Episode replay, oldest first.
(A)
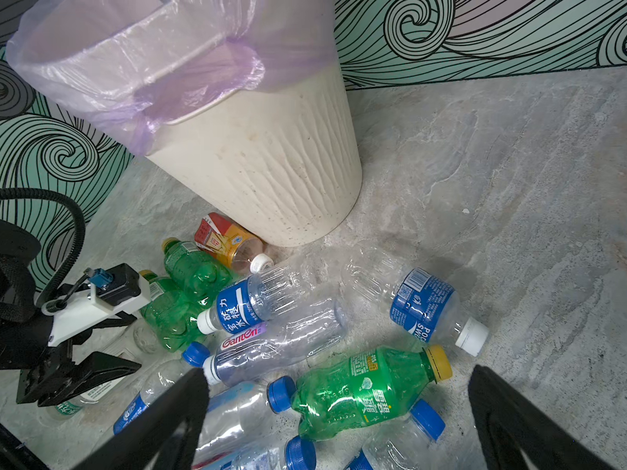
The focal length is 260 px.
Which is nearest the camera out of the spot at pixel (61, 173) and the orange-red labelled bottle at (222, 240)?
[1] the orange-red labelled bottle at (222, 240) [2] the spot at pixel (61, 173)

[1]

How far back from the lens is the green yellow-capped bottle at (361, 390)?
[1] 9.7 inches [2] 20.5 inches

[1]

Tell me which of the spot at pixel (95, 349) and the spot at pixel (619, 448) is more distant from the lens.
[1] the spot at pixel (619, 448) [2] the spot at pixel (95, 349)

[2]

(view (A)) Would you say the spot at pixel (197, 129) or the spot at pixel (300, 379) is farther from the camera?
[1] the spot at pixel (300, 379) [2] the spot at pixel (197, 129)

[1]

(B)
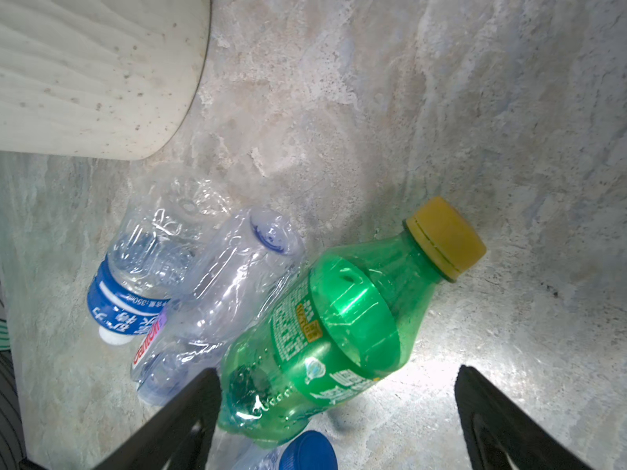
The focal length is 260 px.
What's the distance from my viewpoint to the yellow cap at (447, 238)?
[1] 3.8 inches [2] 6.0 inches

[1]

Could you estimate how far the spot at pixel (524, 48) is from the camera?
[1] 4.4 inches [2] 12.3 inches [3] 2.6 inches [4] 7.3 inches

[1]

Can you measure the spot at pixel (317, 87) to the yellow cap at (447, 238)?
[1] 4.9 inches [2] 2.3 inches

[1]

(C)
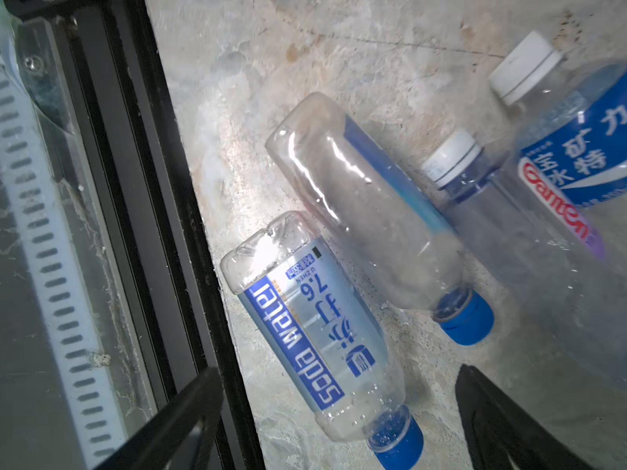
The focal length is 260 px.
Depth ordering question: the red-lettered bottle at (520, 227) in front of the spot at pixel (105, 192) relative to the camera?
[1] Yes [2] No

[1]

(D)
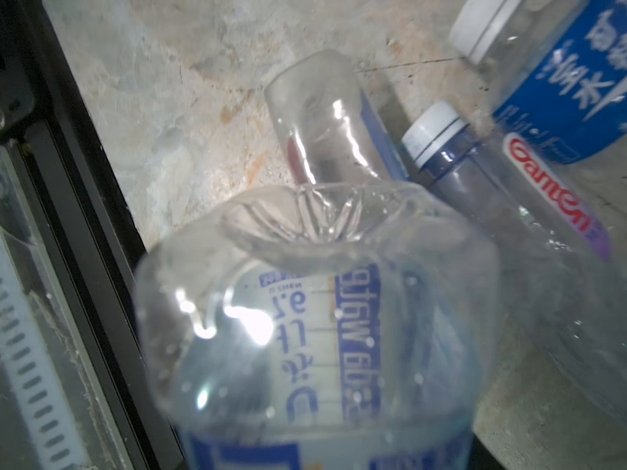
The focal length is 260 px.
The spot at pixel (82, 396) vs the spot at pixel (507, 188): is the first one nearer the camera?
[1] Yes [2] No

[2]

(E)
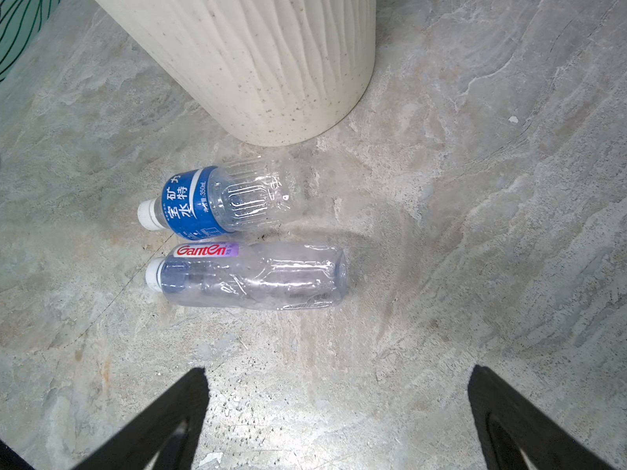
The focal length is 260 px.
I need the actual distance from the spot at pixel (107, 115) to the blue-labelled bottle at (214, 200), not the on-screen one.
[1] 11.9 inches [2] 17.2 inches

[1]

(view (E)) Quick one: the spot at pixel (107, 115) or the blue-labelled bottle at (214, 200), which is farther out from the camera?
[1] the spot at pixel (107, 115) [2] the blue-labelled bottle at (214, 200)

[1]

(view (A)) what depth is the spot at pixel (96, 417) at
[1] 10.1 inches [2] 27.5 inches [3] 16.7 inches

[3]

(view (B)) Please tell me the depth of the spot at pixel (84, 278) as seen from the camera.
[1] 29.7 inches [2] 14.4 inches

[2]

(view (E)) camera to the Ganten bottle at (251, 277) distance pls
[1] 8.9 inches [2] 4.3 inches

[1]

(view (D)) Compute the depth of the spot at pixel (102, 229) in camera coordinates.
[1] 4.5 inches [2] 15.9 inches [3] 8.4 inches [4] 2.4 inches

[3]

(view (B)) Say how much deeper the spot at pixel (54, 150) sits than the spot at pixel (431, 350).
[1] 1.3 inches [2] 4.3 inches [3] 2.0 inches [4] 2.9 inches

[4]

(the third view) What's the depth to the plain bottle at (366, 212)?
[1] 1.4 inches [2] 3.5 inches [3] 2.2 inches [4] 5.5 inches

[4]

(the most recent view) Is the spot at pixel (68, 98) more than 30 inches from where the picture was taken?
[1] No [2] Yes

[1]

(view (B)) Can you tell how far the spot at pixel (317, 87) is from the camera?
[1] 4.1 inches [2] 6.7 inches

[2]

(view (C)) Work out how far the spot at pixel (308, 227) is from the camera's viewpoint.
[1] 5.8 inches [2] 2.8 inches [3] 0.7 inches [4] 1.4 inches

[1]

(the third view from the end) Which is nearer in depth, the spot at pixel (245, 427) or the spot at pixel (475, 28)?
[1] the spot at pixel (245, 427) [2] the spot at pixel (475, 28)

[2]

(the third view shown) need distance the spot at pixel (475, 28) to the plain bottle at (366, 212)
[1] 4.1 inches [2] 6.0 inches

[2]

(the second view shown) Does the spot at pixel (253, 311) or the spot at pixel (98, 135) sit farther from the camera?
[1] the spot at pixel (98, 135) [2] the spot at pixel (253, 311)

[1]

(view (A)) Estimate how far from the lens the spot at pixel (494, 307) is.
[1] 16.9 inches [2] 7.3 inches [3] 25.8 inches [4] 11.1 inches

[4]

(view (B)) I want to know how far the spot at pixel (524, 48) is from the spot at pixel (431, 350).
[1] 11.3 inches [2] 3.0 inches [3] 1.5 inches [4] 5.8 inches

[4]

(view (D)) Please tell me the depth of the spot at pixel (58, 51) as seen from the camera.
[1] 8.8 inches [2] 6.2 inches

[1]

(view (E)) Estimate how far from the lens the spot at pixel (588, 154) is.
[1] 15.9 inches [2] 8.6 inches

[2]

